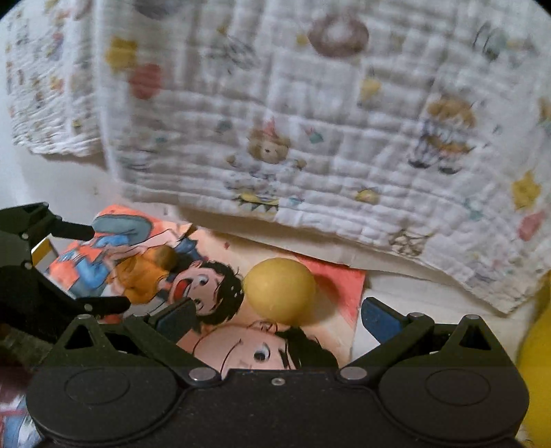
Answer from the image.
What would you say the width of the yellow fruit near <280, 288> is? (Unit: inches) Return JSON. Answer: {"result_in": 2.5}
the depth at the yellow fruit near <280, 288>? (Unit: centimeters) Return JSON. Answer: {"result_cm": 20.1}
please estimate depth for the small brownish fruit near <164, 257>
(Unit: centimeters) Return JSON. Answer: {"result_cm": 25.3}
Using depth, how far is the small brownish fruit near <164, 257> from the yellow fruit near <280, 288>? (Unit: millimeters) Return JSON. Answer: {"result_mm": 134}
